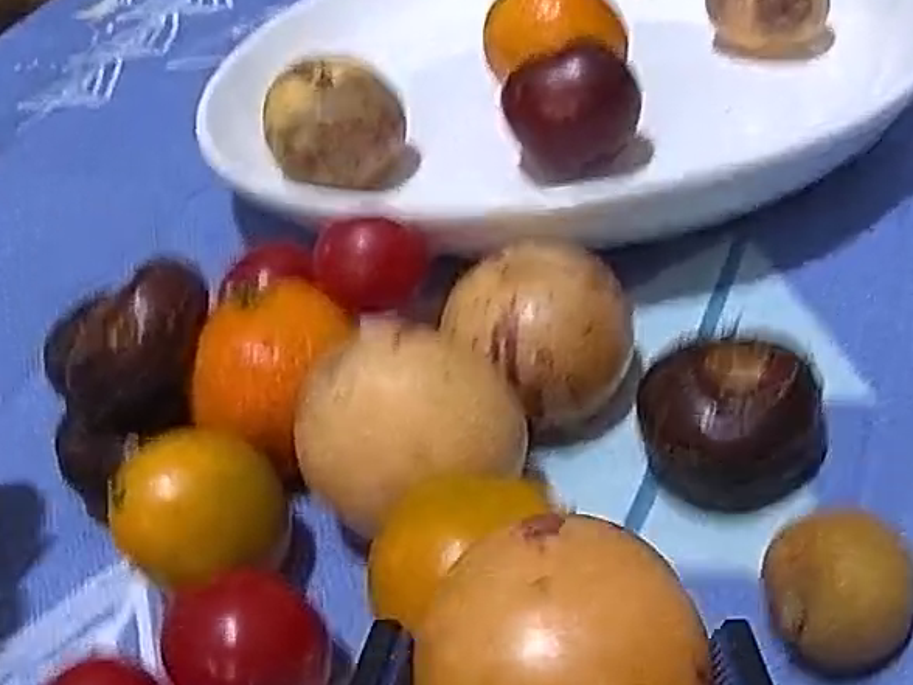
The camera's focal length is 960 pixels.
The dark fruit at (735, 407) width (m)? 0.036 metres
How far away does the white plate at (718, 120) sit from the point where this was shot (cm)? 29.3 centimetres
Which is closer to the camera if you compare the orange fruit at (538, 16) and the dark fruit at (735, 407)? the dark fruit
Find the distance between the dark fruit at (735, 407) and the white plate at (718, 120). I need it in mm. 141 millimetres
